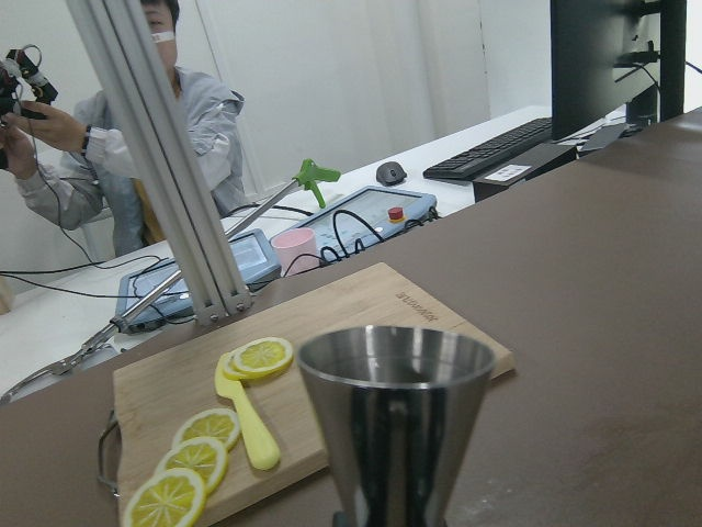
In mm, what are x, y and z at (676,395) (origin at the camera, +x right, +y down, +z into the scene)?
(239, 95, 374)

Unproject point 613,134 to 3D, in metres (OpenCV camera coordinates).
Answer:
(0.542, -0.273, 1.055)

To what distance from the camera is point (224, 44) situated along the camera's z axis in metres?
2.31

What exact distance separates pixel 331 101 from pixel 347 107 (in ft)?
0.30

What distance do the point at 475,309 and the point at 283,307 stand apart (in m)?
0.21

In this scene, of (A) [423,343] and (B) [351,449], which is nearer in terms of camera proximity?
(B) [351,449]

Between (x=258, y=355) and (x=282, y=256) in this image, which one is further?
(x=282, y=256)

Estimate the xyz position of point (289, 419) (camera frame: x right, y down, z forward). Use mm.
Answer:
(-51, 125, 415)

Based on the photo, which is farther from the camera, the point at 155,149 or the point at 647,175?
the point at 647,175

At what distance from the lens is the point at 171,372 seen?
51.2cm

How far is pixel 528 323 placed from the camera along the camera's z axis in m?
0.49

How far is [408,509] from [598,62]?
0.95m

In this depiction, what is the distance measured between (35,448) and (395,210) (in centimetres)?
67.2

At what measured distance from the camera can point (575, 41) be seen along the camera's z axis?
80.7cm

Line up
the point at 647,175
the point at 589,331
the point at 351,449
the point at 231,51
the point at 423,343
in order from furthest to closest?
the point at 231,51, the point at 647,175, the point at 589,331, the point at 423,343, the point at 351,449

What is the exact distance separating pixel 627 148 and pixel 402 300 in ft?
1.80

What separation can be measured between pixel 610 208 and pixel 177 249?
54.2cm

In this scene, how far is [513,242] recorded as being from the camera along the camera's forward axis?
2.095 ft

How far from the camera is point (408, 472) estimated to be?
4.29 inches

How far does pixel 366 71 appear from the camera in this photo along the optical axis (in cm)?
266.2

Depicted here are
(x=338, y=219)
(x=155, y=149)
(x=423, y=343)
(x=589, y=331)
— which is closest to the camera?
(x=423, y=343)

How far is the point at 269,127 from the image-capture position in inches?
99.47

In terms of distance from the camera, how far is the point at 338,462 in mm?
117
